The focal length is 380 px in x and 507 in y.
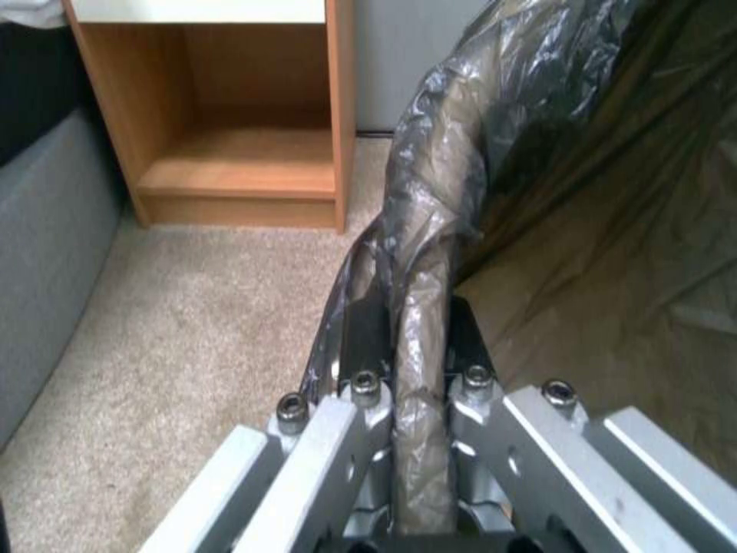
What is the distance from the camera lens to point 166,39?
0.743 m

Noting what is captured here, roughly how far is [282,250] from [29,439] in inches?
14.70

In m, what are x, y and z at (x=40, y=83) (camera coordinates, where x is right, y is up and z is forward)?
(-0.440, 0.198, 0.501)

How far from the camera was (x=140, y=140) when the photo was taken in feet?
2.207

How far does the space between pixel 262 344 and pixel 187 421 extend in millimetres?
119

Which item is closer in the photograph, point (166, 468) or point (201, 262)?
point (166, 468)

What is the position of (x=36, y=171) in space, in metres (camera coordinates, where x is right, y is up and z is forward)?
(-0.427, 0.106, 0.481)

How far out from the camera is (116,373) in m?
0.496

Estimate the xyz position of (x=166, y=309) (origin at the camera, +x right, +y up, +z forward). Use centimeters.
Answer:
(-30.5, -3.1, 56.6)

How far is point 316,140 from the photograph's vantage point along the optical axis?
0.764 m

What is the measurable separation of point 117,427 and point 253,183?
35.6 cm

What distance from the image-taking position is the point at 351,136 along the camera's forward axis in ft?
2.455

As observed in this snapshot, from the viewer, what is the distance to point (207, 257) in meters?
0.639

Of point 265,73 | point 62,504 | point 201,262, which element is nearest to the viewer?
point 62,504

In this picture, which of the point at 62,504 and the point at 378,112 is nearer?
the point at 62,504

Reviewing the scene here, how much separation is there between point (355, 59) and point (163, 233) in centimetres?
45.1

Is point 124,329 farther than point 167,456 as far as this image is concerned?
Yes

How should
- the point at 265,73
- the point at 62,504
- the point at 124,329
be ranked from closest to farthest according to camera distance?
the point at 62,504, the point at 124,329, the point at 265,73

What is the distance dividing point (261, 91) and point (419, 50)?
357 millimetres

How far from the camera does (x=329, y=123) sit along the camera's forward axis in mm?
813

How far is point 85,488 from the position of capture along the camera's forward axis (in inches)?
16.09

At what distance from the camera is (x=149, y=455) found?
17.07 inches

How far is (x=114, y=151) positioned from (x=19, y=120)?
0.567 ft
